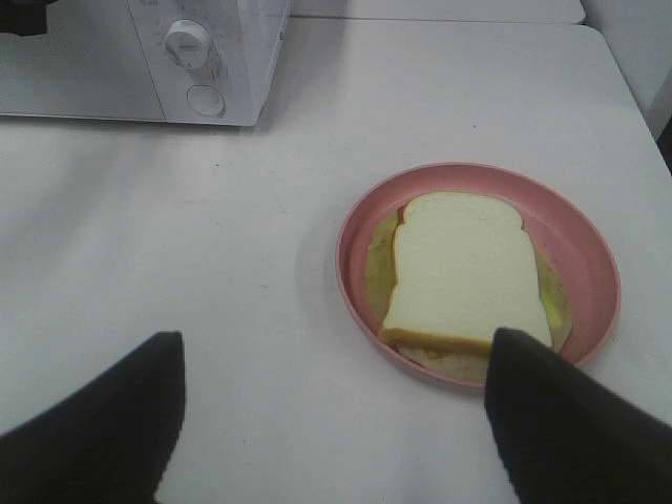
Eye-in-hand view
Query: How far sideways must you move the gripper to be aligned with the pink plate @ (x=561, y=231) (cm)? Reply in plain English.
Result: The left/right gap between the gripper fingers and the pink plate @ (x=561, y=231) measures 19.3 centimeters right.
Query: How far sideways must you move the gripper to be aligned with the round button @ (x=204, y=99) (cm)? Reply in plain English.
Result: The left/right gap between the gripper fingers and the round button @ (x=204, y=99) measures 11.7 centimeters left.
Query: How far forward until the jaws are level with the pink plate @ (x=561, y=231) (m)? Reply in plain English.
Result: Measured along the approach axis, the fingertips are short of the pink plate @ (x=561, y=231) by 0.303 meters.
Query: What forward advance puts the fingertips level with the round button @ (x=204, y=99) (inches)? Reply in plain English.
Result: For the fingertips to be even with the round button @ (x=204, y=99), the arm must advance 16.4 inches.
